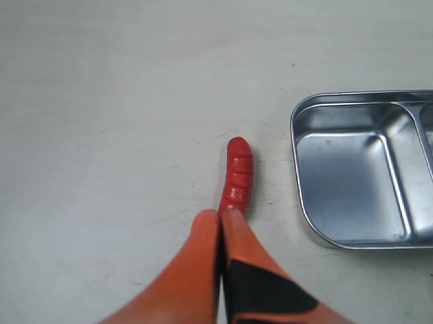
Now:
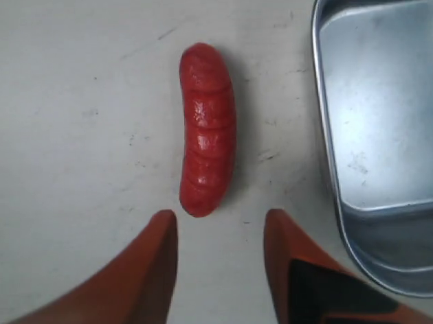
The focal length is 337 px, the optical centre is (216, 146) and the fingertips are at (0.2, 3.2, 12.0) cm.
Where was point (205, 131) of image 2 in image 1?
[237, 173]
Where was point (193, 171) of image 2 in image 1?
[228, 192]
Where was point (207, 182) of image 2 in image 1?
[236, 198]
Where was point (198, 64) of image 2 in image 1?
[238, 143]
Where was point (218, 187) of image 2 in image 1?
[242, 203]
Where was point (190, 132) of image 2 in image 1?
[229, 173]
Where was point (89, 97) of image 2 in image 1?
[175, 159]
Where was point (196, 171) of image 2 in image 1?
[231, 192]
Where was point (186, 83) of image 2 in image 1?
[230, 151]
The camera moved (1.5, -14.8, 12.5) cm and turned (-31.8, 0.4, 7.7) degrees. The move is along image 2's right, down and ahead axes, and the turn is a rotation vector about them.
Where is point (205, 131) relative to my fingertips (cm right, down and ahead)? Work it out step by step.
In image 1: (237, 173)
Lens distortion: small
Without the rotation = (237, 173) rotated by (31.8, -0.4, -7.7) degrees = (227, -30)
Disparity in y = -30 − 131 = -161 px
Pixels from centre = -30 − 146 = -176 px
Depth = (focal length × move down − pixels from centre × move ahead) / disparity = (337 × (-14.8) − (-176) × 12.5) / (-161) = (-4987.6 − (-2200)) / (-161) = -2787.6 / (-161) = 17.3 cm
Right of the camera = (x − centre x) × depth / focal length = (205 − 216) × 17.3 / 337 = -0.6 cm
Down from the camera = (y − centre y) × depth / focal length = (131 − 146) × 17.3 / 337 = -0.8 cm
Offset = (right, down, depth) − fingertips = (-0.6, -0.8, 17.3) − (0.2, 3.2, 12.0) = (-0.8, -4.0, 5.3) cm
Is that point where the fingertips would close? no
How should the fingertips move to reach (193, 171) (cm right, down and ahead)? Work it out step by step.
In image 1: (228, 192)
Lens distortion: small
Without the rotation = (228, 192) rotated by (31.8, -0.4, -7.7) degrees = (219, -6)
Disparity in y = -6 − 171 = -177 px
Pixels from centre = -6 − 146 = -152 px
Depth = (focal length × move down − pixels from centre × move ahead) / disparity = (337 × (-14.8) − (-152) × 12.5) / (-177) = (-4987.6 − (-1900)) / (-177) = -3087.6 / (-177) = 17.4 cm
Right of the camera = (x − centre x) × depth / focal length = (193 − 216) × 17.4 / 337 = -1.2 cm
Down from the camera = (y − centre y) × depth / focal length = (171 − 146) × 17.4 / 337 = 1.3 cm
Offset = (right, down, depth) − fingertips = (-1.2, 1.3, 17.4) − (0.2, 3.2, 12.0) = (-1.4, -1.9, 5.4) cm
Is that point where the fingertips would close? no
